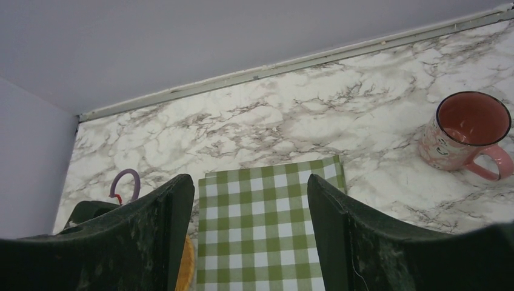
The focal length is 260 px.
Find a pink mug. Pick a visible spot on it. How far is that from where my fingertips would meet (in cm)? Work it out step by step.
Where the fingertips would meet: pixel (249, 180), depth: about 14.9 cm
Pink mug: pixel (466, 128), depth: about 42.2 cm
Ahead = object depth - fingertip depth = 42.2 - 14.9 = 27.3 cm
Right of the fingertips: about 34.3 cm
Down from the fingertips: about -4.9 cm
Total distance = sqrt(ahead^2 + right^2 + down^2) = sqrt(27.3^2 + 34.3^2 + (-4.9)^2) = 44.1 cm
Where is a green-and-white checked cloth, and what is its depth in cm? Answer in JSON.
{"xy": [257, 253], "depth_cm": 49.0}
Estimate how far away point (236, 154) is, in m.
0.586
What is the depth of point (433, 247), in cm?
4.3
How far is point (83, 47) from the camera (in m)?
0.587
